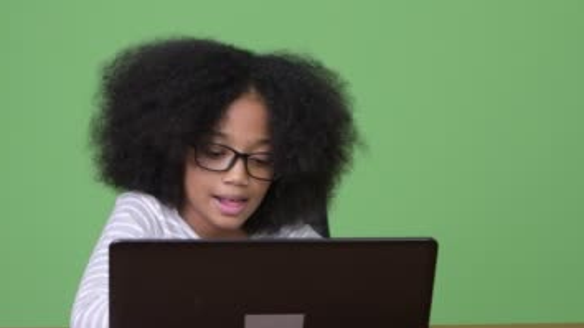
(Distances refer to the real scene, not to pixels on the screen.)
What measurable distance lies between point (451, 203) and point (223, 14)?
0.90 m

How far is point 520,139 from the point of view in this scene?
3655 millimetres

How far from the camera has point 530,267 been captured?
372 centimetres

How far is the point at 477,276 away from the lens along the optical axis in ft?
12.1

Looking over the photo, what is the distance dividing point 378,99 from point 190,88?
1.35 m

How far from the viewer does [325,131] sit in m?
2.43

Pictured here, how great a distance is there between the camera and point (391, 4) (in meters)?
3.58

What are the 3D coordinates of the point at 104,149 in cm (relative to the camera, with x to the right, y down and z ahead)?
(-40, -3, 254)

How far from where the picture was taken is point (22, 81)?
11.2 feet

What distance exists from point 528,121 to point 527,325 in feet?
4.96

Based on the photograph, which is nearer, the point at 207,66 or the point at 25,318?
the point at 207,66

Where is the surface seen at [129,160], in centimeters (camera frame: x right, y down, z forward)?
(-34, -1, 248)

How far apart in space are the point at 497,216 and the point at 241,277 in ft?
6.97

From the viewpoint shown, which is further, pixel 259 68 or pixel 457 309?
pixel 457 309

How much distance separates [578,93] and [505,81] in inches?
9.2

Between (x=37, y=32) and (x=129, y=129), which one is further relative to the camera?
(x=37, y=32)

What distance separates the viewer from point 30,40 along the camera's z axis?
342 centimetres

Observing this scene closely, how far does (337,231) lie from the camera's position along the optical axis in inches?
142

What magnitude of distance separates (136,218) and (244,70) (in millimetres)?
368

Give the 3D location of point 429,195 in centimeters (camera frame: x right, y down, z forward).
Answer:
(42, 9, 363)

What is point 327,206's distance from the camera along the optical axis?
2.59 meters
